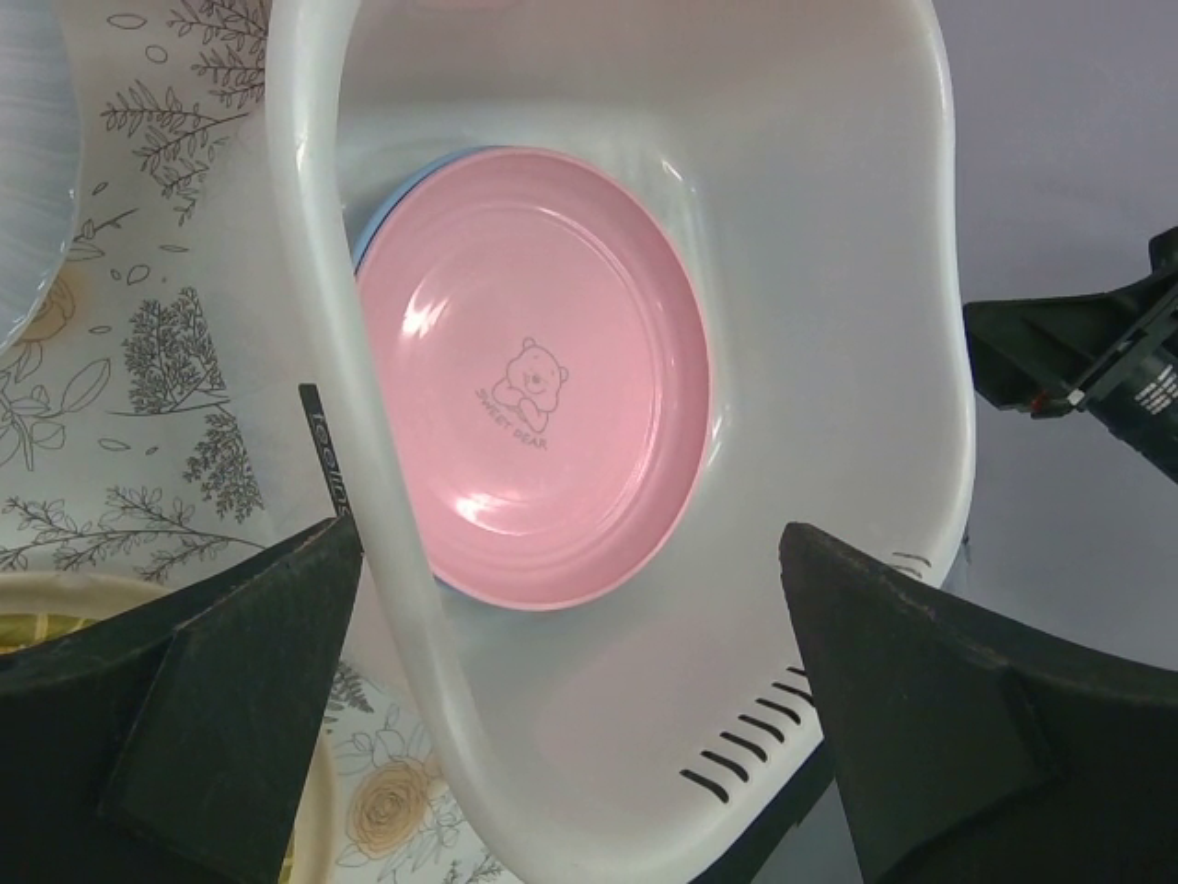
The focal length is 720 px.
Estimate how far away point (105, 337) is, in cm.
23.1
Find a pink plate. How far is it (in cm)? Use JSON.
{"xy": [534, 321], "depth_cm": 33.2}
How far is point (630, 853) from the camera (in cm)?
20.1
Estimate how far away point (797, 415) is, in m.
0.43
